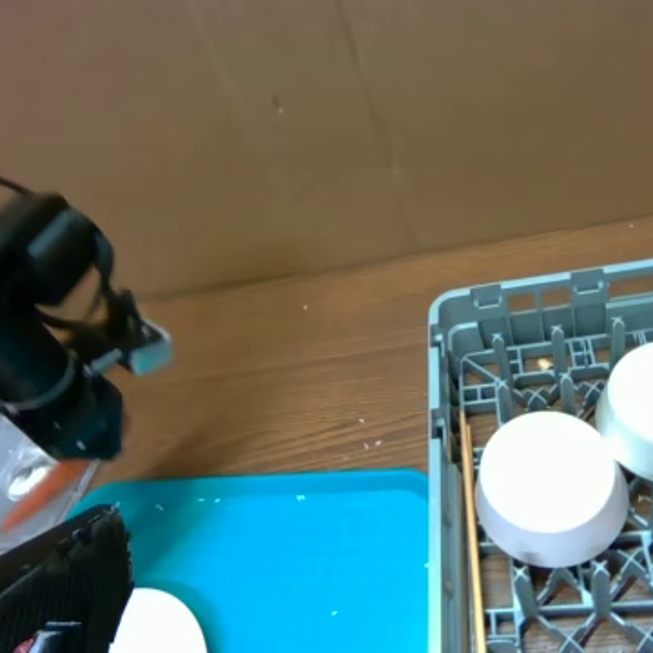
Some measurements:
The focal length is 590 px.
how wide is the white bowl located at (550,483), more than 40 mm?
A) Yes
B) No
-> A) Yes
Which of the teal tray and the white bowl located at (550,483) is at the front, depth-wise?
A) the teal tray
B) the white bowl
-> B) the white bowl
What distance separates the chopstick located at (467,432) from the camera?
A) 560 mm
B) 1831 mm
C) 1012 mm
D) 3311 mm
-> A) 560 mm
